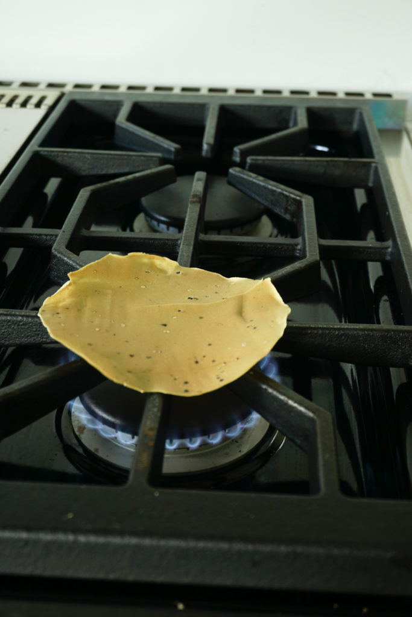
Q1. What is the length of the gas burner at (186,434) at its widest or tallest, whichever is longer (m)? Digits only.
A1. 0.125

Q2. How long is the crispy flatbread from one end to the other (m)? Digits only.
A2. 0.147

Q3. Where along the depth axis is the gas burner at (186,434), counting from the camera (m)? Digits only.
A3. 0.533

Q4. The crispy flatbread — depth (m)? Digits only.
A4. 0.554

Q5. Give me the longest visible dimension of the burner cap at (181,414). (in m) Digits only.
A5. 0.099

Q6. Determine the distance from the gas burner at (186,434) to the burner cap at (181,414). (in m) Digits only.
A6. 0.013

